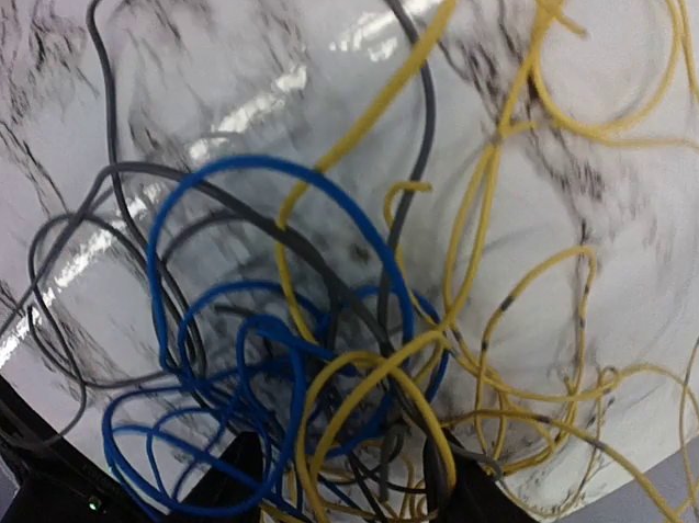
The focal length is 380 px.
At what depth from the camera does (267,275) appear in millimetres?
88

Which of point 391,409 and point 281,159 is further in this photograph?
point 391,409

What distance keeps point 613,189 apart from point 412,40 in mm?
61

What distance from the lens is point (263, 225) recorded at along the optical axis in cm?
7.9

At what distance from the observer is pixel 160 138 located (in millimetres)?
74

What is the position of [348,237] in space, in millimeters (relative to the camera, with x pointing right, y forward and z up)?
(0, 84, 5)

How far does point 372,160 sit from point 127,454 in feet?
0.484

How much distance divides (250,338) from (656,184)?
4.57 inches

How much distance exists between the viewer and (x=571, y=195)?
7.9cm

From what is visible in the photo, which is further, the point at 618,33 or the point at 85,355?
the point at 85,355

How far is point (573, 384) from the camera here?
0.342ft

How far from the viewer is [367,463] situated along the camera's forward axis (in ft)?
0.365

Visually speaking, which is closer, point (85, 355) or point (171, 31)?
point (171, 31)

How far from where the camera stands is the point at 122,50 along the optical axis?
6.5cm

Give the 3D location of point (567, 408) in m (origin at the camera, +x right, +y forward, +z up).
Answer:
(0.075, 0.109, -0.051)

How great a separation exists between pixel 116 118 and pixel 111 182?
0.016 meters

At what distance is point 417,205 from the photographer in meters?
0.080

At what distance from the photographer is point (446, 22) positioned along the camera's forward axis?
2.50 inches

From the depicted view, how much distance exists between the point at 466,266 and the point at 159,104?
79mm

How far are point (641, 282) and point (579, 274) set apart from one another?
0.083 ft

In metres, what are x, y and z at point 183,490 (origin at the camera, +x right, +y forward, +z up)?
(-0.071, 0.133, -0.100)
